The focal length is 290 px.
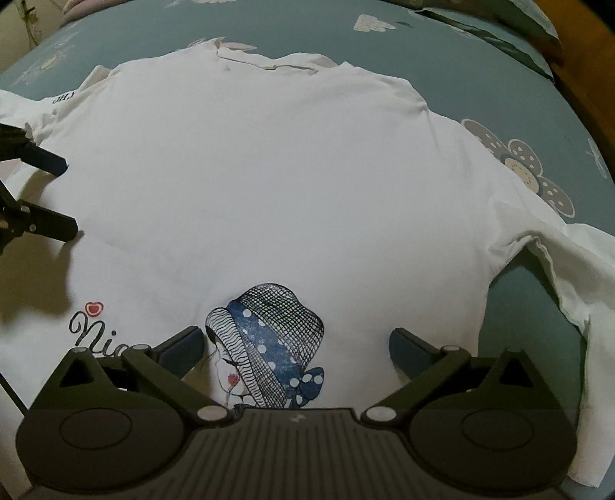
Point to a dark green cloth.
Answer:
(507, 47)

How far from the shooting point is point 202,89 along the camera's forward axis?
24.0cm

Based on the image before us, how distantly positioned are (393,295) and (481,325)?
0.214 ft

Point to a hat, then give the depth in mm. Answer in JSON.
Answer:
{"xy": [265, 346], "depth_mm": 129}

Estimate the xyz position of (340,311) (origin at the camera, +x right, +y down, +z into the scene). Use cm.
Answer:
(1.9, 2.3, 14.0)

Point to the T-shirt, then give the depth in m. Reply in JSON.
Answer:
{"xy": [277, 184], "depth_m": 0.189}

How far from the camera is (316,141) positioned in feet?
0.688

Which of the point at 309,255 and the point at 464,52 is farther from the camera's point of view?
the point at 464,52

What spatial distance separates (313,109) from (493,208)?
0.574ft

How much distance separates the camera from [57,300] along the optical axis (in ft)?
0.469

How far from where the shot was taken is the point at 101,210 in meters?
0.174

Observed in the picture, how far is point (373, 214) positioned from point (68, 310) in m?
0.214

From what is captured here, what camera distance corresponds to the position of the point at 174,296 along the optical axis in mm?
152

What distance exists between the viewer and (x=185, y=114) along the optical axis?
0.727ft

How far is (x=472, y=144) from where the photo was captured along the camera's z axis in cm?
22.6

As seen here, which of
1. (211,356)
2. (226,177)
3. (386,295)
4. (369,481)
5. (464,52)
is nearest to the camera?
(369,481)

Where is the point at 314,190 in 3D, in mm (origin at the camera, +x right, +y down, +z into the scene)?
(9, -49, 189)

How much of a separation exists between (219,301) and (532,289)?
8.66 inches

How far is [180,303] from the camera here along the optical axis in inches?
5.92

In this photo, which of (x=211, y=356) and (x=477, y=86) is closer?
(x=211, y=356)
